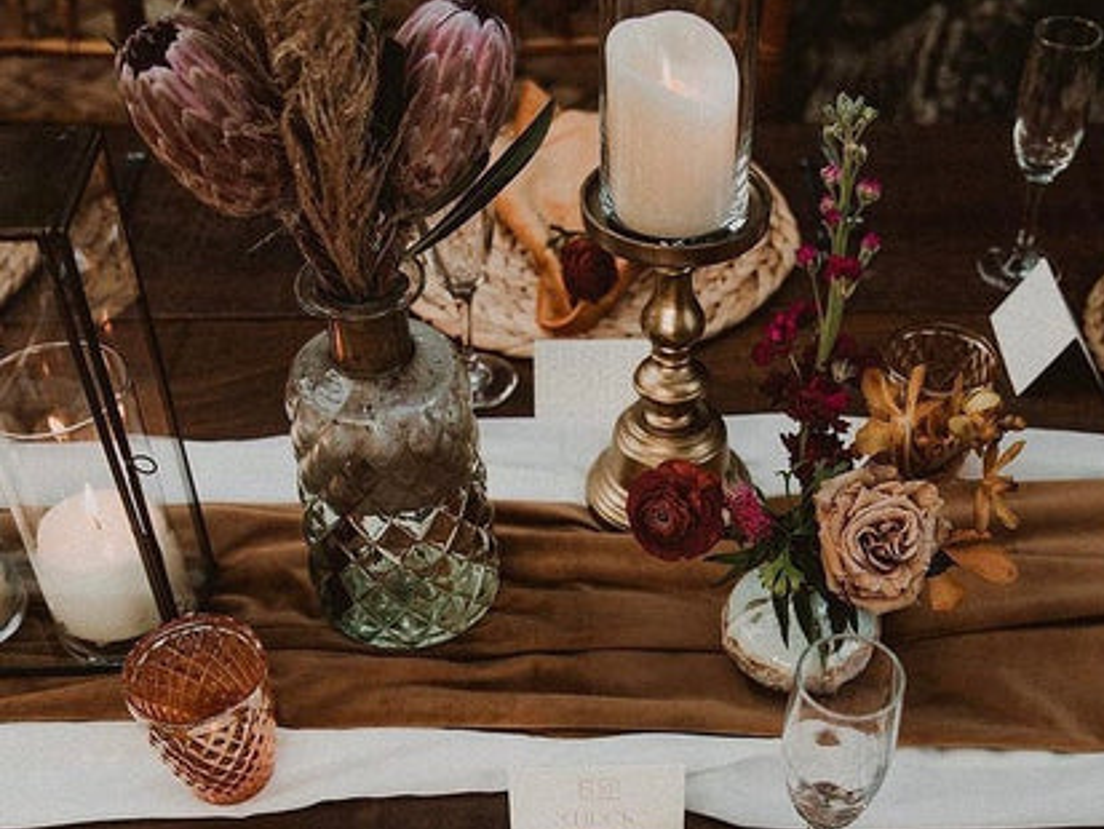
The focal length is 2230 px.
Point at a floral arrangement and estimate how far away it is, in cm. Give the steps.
Pixel: (838, 474)
Edge pixels: (838, 629), (859, 100)
Span in pixels = sqrt((859 - 838)^2 + (629 - 100)^2) = 529 px
Actual span ≈ 28.3 cm
Distance from the camera = focal length * actual span / span in pixels = 2230 * 28.3 / 529 = 119.3 cm
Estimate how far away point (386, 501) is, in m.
1.312
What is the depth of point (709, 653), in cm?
140.2
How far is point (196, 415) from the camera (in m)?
1.561
